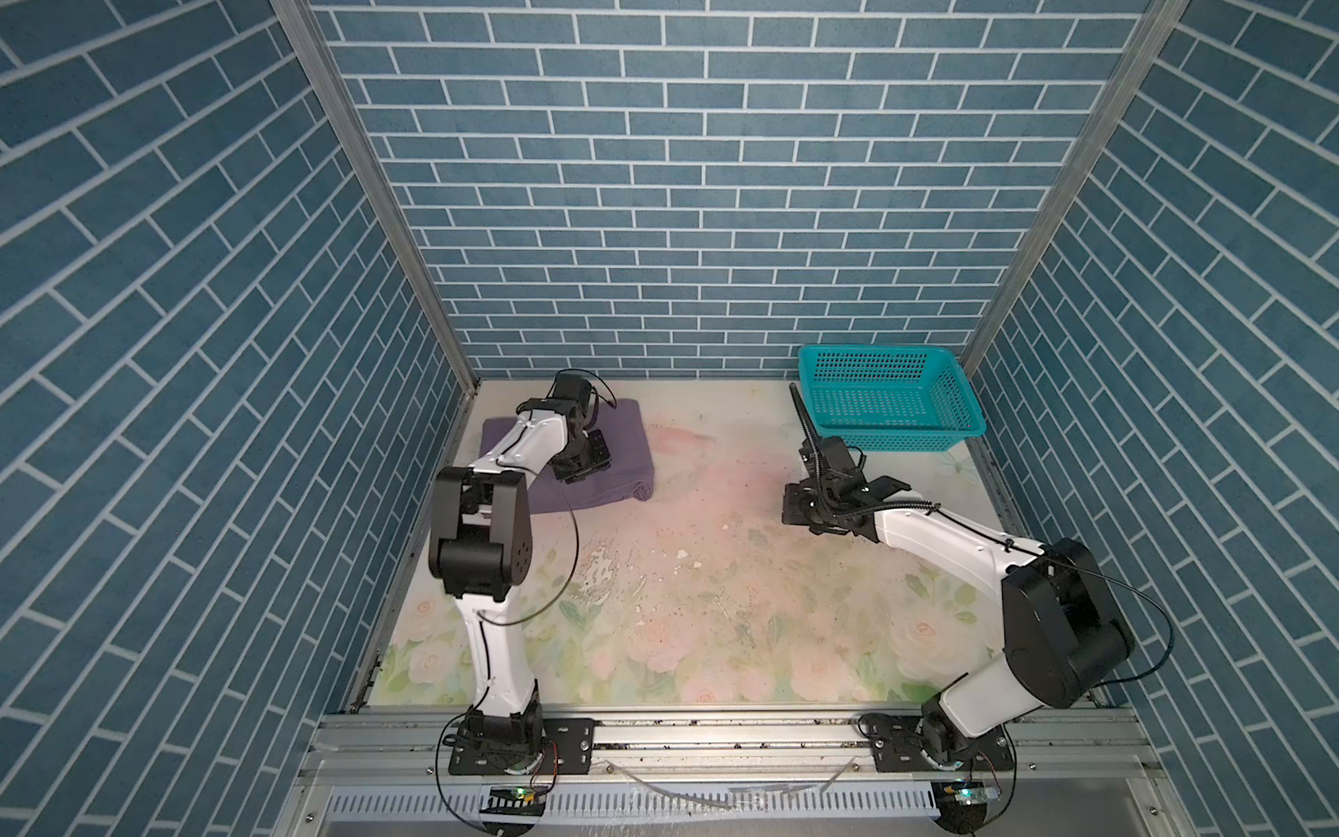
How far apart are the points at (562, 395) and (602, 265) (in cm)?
34.6
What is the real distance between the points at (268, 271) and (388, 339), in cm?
27.6
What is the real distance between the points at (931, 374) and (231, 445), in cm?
125.1
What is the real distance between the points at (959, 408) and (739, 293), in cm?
52.7
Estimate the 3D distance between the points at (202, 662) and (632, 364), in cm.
88.0
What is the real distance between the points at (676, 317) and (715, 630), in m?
0.65
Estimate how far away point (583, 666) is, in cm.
82.9
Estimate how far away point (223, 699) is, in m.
0.61
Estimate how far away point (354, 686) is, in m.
0.85
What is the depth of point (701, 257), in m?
1.02
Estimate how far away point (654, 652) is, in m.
0.84
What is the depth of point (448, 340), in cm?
114.6
